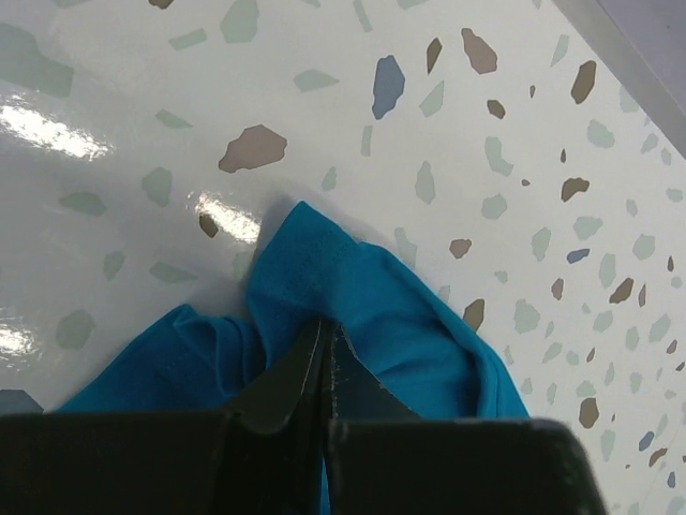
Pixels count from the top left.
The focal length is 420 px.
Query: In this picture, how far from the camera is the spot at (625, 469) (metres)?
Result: 0.261 metres.
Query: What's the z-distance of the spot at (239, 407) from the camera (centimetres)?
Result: 7.6 centimetres.
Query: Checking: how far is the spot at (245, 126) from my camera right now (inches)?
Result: 5.1 inches.
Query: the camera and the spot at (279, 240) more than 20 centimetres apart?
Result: No.
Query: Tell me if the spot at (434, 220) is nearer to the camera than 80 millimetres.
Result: No.
